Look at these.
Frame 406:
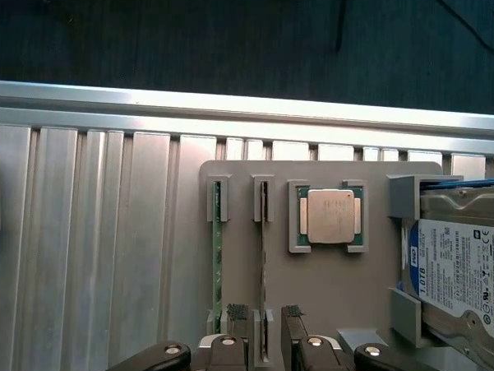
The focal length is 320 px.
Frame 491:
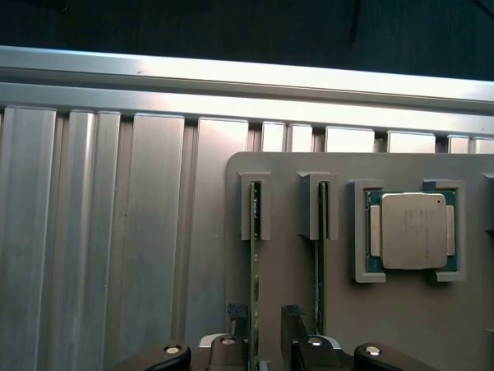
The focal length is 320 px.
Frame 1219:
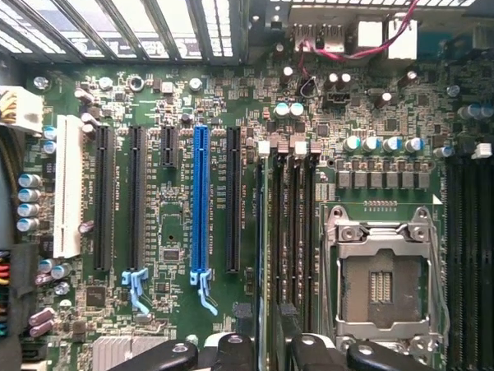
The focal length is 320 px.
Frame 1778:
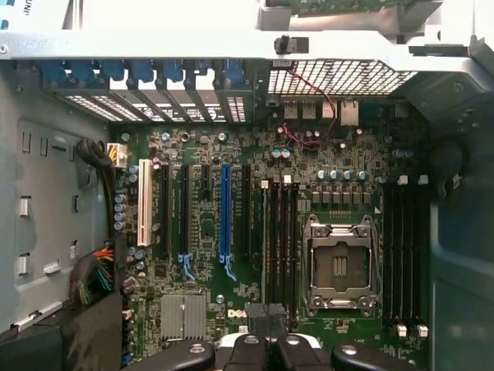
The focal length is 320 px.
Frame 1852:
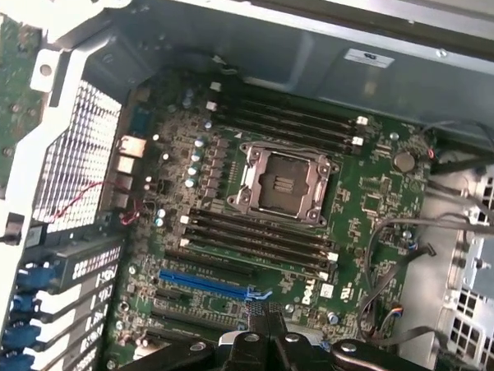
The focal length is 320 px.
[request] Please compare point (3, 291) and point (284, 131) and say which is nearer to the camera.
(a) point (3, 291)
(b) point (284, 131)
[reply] a
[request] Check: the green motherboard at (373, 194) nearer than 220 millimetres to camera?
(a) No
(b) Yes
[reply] a
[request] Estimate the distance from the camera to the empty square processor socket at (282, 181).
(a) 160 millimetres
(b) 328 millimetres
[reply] b
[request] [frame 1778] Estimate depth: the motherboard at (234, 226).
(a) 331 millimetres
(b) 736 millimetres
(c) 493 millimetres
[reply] a
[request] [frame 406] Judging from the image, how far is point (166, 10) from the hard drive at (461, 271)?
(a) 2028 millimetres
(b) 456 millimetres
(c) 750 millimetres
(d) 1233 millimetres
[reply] d
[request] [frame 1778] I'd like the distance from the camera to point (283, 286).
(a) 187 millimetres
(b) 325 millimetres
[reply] b
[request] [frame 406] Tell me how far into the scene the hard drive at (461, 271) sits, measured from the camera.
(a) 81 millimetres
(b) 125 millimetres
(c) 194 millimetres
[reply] c
